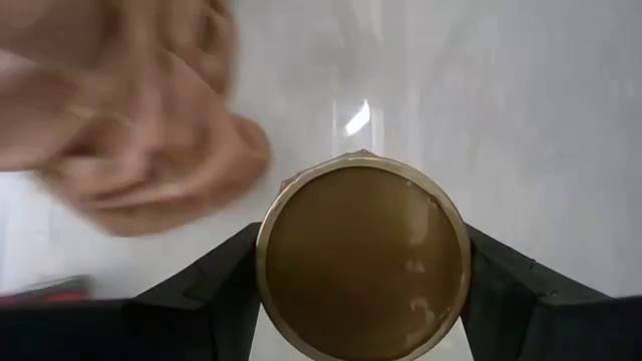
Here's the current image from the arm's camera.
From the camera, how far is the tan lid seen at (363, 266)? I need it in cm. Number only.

9.2

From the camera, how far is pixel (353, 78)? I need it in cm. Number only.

29.0

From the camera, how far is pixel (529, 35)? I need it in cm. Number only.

28.3

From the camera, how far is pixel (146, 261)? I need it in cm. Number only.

28.8

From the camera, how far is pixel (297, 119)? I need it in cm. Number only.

29.0

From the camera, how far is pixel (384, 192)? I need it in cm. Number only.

9.0

